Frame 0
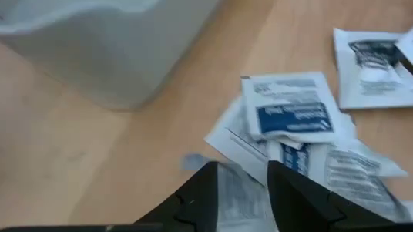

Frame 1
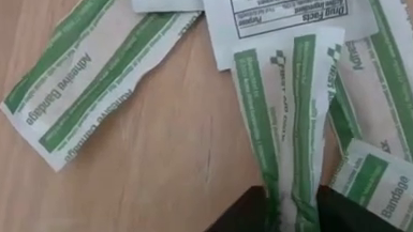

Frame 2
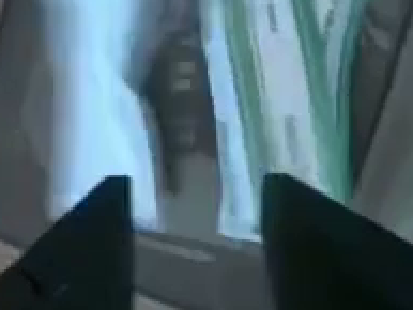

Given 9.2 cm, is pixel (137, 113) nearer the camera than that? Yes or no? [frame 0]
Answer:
no
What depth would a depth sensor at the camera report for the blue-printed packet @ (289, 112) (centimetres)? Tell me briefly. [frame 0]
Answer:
The depth at the blue-printed packet @ (289, 112) is 13.1 cm.
